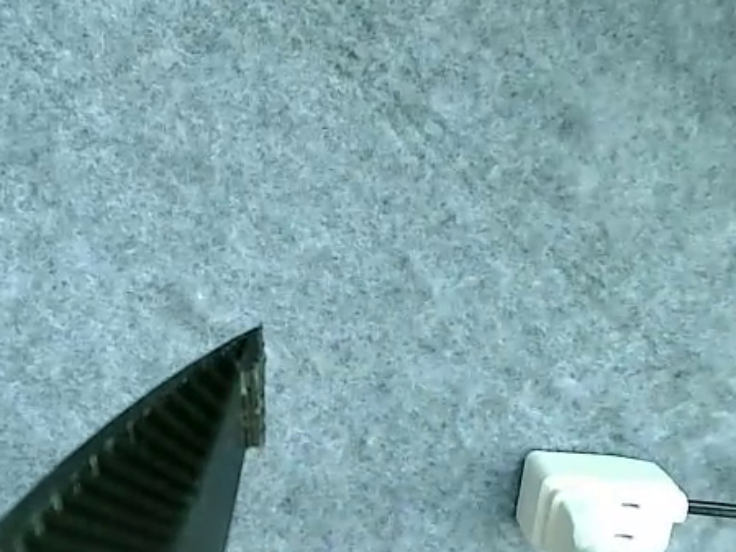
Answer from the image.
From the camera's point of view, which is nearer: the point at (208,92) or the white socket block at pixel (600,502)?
the point at (208,92)
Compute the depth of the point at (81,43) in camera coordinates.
about 20.6 centimeters
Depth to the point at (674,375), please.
about 27.2 centimeters
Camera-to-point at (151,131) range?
about 21.7 centimeters
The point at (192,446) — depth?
about 10.3 centimeters
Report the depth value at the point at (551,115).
about 23.6 centimeters
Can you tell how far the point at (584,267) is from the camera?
about 25.3 centimeters
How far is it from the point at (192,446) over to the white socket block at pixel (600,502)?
about 19.1 centimeters
